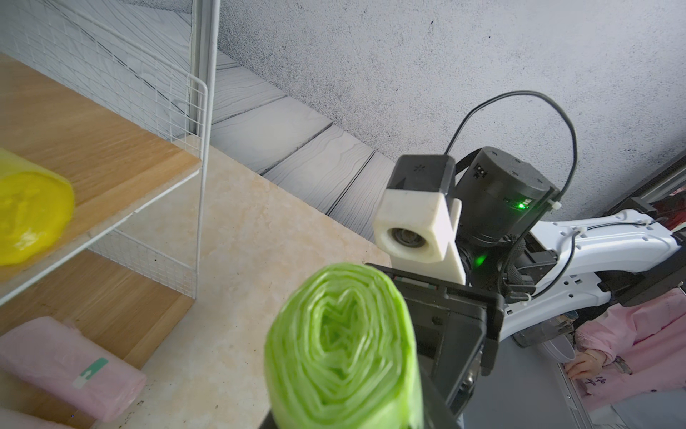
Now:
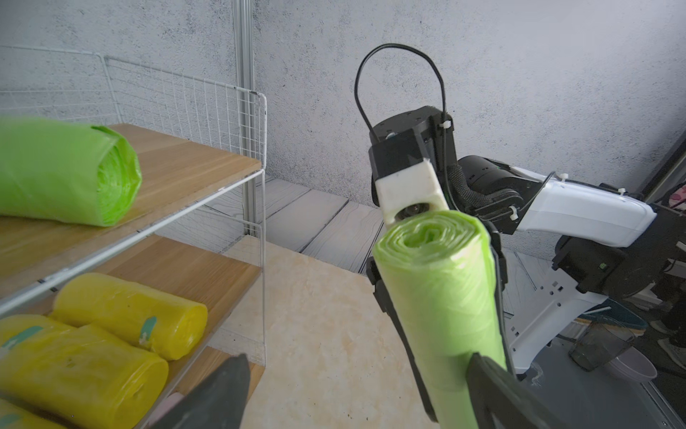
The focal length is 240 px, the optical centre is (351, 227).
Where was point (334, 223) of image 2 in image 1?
[309, 149]
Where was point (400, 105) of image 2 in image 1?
[429, 7]
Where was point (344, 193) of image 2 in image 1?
[329, 112]
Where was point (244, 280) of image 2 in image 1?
[169, 169]
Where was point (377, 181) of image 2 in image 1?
moved
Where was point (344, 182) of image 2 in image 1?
[332, 97]
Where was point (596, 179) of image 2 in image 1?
[599, 168]
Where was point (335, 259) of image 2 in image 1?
[302, 192]
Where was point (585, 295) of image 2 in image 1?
moved
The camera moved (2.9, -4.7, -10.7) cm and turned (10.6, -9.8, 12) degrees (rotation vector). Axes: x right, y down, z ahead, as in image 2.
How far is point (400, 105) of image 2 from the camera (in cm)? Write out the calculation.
Same point in image 1: (429, 7)
Lens distortion: small, but non-square pixels can throw off triangulation
Depth ≈ 59.8 cm
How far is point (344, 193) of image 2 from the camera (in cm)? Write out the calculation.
Same point in image 1: (329, 112)
Lens distortion: small, but non-square pixels can throw off triangulation
Depth ≈ 73.8 cm
